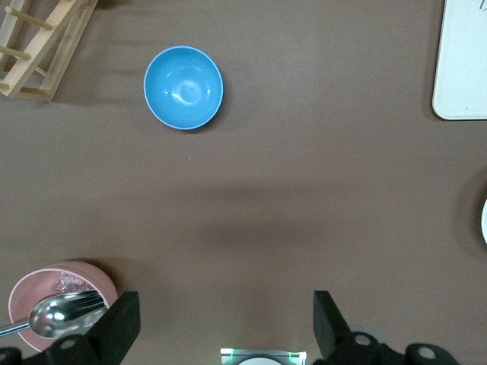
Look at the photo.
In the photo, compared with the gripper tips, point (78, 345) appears lower.
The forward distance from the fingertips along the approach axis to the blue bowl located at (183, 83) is 37.7cm.
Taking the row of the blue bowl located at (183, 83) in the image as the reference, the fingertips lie below it.
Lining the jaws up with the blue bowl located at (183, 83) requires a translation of 10.1cm to the left and 21.2cm up.
